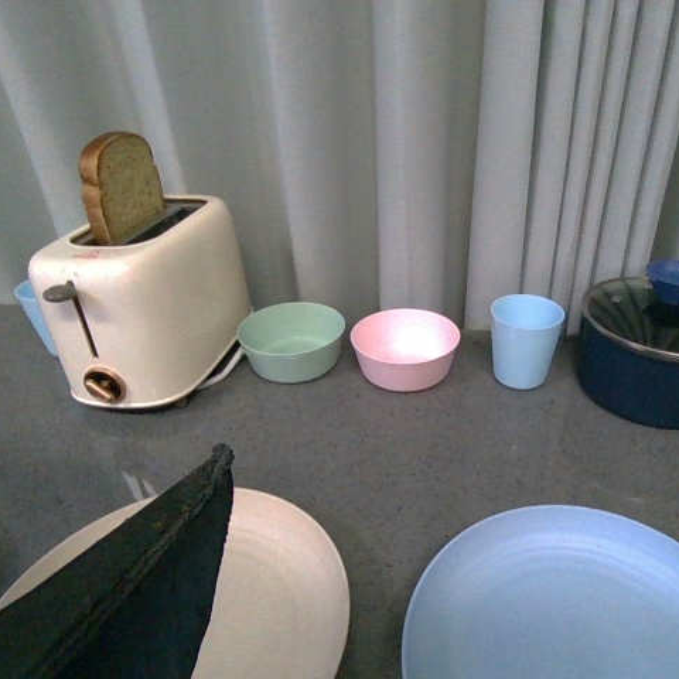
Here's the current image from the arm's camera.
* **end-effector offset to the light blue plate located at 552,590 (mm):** right: 85, down: 270, forward: 175
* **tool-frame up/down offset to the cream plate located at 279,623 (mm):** down: 263
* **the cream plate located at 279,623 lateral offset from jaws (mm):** left: 96
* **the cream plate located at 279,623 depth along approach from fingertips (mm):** 145
